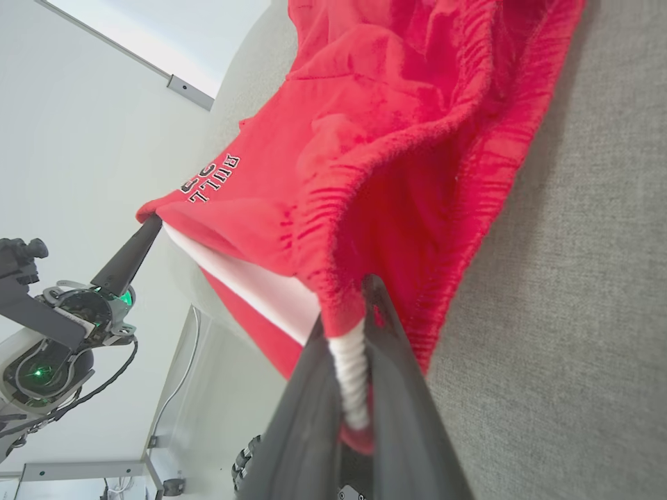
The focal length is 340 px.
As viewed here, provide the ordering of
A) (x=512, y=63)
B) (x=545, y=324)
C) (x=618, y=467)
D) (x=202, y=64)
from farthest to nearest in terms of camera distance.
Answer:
(x=202, y=64), (x=512, y=63), (x=545, y=324), (x=618, y=467)

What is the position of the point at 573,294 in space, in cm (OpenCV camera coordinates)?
(8.3, 1.5, 10.9)

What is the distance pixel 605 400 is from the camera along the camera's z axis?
0.307 ft

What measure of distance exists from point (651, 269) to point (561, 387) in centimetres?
4.7

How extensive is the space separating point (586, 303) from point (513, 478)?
6.8 cm

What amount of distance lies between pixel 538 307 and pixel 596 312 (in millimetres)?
19

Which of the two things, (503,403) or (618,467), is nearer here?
(618,467)

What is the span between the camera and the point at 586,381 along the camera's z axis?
9.9cm

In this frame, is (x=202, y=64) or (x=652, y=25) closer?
(x=652, y=25)

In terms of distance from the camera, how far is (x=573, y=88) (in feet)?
0.431

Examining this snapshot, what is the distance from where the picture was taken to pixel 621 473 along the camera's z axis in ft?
0.282

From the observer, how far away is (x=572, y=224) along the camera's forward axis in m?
0.116

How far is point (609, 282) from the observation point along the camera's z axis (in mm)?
102

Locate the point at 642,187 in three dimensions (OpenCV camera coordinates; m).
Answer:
(0.101, -0.021, 0.102)

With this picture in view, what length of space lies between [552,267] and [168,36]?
113.0 cm

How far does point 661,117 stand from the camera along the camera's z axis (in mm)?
104

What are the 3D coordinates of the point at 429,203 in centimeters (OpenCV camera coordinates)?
(4.0, -1.9, 14.0)

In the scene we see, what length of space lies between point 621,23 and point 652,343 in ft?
0.402

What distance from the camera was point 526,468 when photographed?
107 mm

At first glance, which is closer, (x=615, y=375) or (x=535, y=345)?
(x=615, y=375)

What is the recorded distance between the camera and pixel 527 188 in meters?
0.134

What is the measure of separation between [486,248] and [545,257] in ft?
0.081

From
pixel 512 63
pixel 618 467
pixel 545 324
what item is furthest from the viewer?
pixel 512 63
